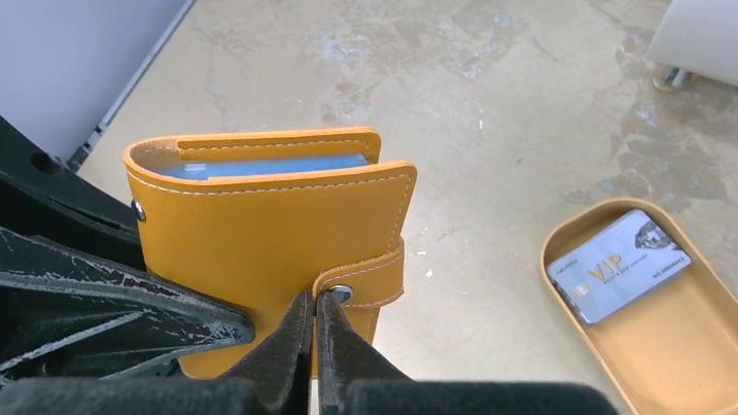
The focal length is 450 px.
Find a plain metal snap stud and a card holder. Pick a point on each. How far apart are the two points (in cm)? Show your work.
Plain metal snap stud: pixel (341, 290), depth ≈ 14.4 cm
Card holder: pixel (253, 237), depth ≈ 12.9 cm
Difference across the image ≈ 3.1 cm
Depth difference = 14.4 − 12.9 = 1.5 cm
Distance = √(difference across the image² + depth difference²) = √(3.1² + 1.5²) = 3.4 cm
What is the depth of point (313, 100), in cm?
51.7
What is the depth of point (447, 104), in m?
0.46
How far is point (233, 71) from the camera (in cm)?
56.6
